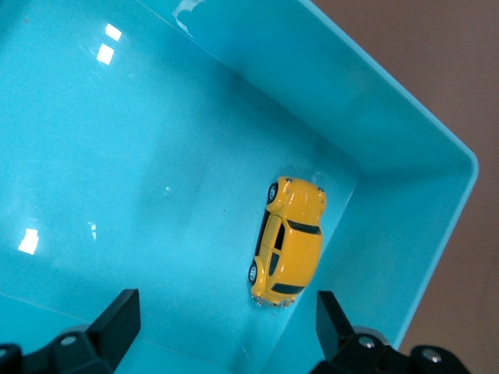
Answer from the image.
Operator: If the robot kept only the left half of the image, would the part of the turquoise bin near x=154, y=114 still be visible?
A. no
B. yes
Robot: B. yes
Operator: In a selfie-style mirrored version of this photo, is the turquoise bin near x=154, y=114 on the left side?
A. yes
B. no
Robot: B. no
